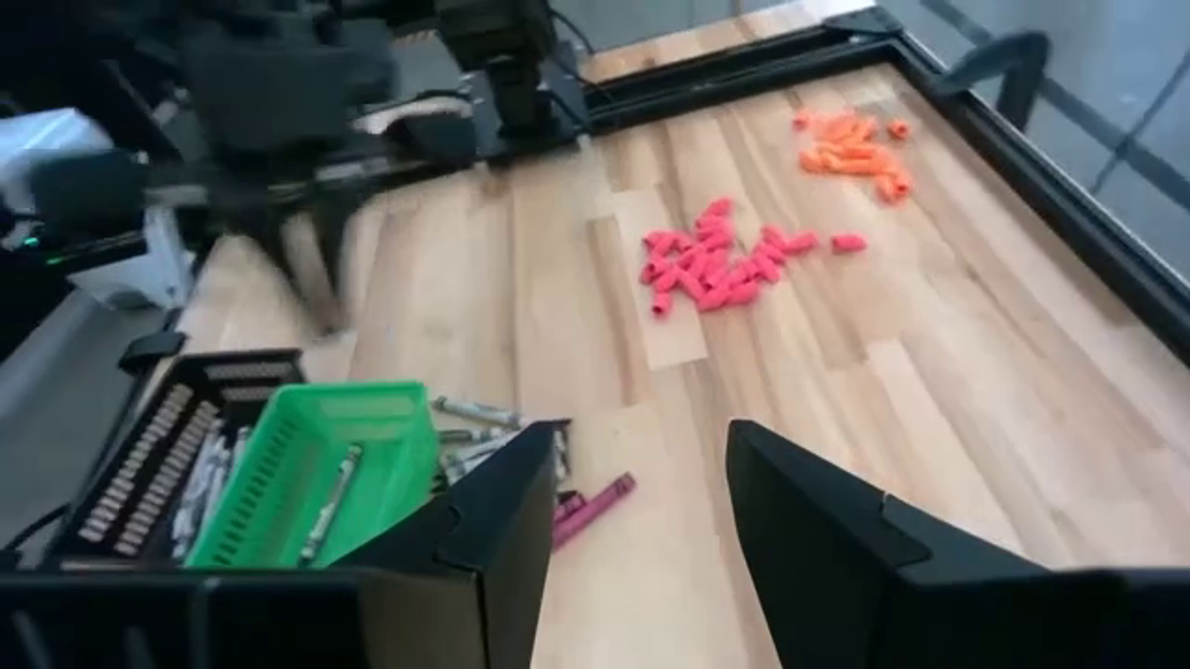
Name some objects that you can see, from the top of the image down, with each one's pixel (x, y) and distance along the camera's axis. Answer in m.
1. gray marker: [508, 419]; 0.408 m
2. gray marker: [476, 435]; 0.404 m
3. green plastic basket: [292, 458]; 0.404 m
4. black plastic basket: [123, 513]; 0.399 m
5. purple marker: [566, 528]; 0.348 m
6. gray marker: [315, 539]; 0.374 m

